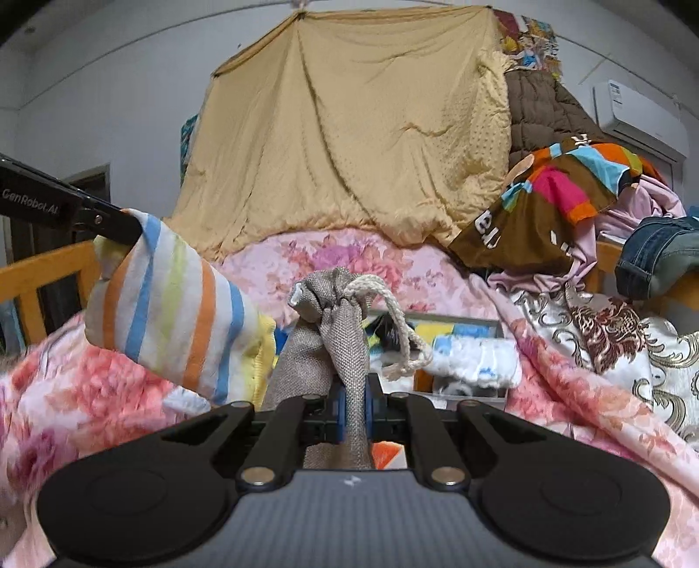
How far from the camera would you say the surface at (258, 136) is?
105.6 centimeters

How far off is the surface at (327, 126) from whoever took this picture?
102.7 centimeters

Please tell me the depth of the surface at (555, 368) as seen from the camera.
36.2 centimeters

